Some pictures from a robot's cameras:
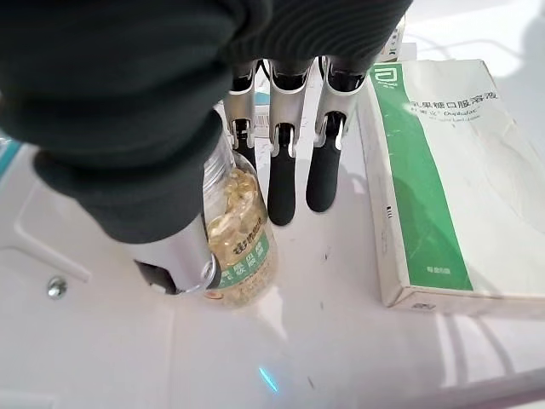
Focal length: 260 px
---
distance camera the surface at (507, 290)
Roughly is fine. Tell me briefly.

Looks like 96 mm.

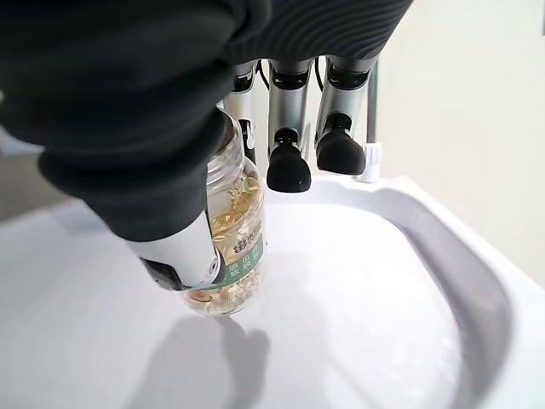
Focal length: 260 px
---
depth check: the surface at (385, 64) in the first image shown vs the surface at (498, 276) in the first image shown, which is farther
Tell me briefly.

Probably the surface at (385, 64) in the first image shown.

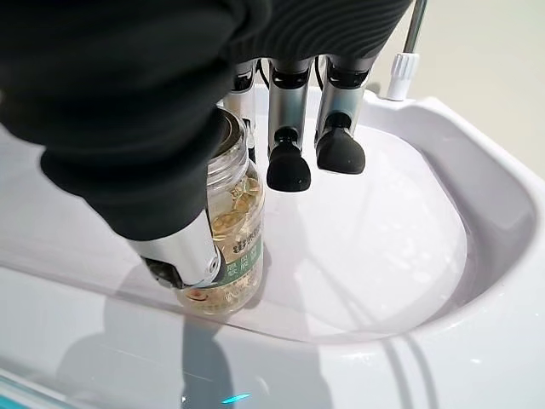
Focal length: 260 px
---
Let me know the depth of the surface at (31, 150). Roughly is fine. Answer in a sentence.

The camera is 312 mm from the surface at (31, 150).

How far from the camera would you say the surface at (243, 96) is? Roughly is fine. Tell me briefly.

Approximately 122 mm.

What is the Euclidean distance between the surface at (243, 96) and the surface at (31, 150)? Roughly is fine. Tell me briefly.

334 mm

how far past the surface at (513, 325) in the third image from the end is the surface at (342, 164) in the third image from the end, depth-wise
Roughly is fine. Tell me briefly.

Estimated 67 mm.

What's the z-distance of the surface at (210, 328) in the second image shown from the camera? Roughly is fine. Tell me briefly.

Approximately 220 mm.

